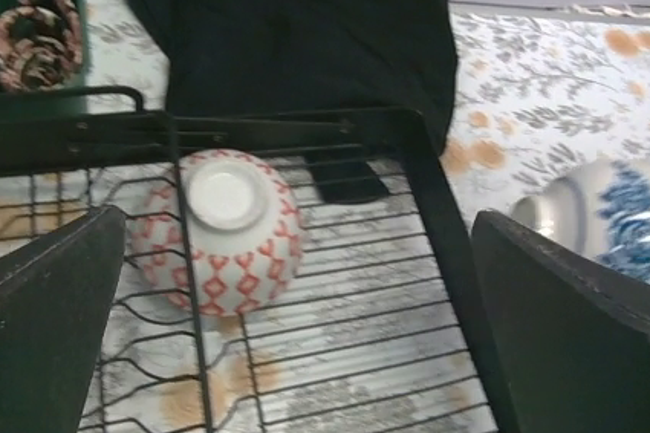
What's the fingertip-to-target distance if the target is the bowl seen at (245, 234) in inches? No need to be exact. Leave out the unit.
9
